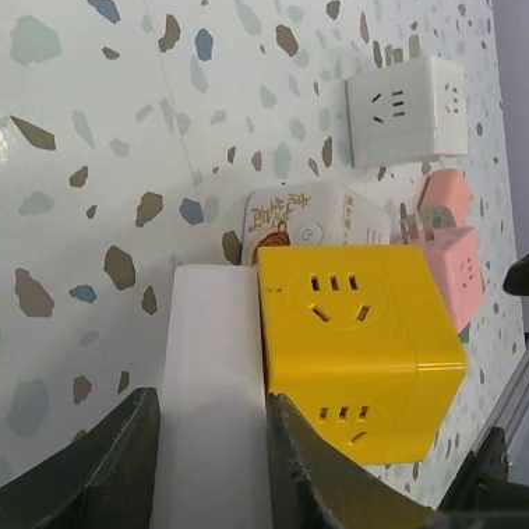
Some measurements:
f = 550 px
Would a depth camera at this viewpoint give the yellow cube at (364, 353) a greater depth reading than the white cube at (405, 106)?
Answer:
No
If a fog effect that thickens with distance were added to this image, which of the white cube at (405, 106) or the yellow cube at (364, 353) would stay more clearly visible?
Answer:
The yellow cube
